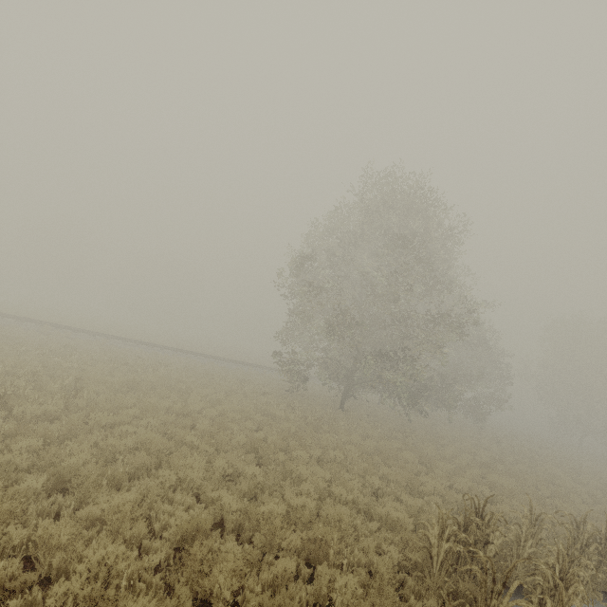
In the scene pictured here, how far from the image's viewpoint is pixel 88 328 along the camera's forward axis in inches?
1331

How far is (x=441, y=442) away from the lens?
2028 cm

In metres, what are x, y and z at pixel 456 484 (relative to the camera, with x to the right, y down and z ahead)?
(6.23, 7.35, 12.34)

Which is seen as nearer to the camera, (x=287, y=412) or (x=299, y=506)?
(x=299, y=506)

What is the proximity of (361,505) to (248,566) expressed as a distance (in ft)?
14.9

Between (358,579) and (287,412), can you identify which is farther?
(287,412)

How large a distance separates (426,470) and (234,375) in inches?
686

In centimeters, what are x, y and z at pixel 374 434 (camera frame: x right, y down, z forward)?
(402, 747, 1725)

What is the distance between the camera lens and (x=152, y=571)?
5000 mm

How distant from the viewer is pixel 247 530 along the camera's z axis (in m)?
6.52

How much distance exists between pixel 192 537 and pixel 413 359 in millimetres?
15240

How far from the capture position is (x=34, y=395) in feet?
32.4

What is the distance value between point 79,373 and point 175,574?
13301 mm

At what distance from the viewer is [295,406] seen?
1884 centimetres

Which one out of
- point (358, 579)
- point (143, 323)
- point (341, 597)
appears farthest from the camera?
point (143, 323)

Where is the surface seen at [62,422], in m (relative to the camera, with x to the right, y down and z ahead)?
(-7.31, 3.61, 9.20)

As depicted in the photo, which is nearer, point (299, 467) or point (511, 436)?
point (299, 467)

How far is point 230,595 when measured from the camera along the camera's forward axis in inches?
187

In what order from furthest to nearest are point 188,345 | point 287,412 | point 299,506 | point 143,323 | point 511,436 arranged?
point 143,323 → point 188,345 → point 511,436 → point 287,412 → point 299,506

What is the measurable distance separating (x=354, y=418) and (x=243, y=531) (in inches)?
624

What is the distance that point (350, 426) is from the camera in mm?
17578
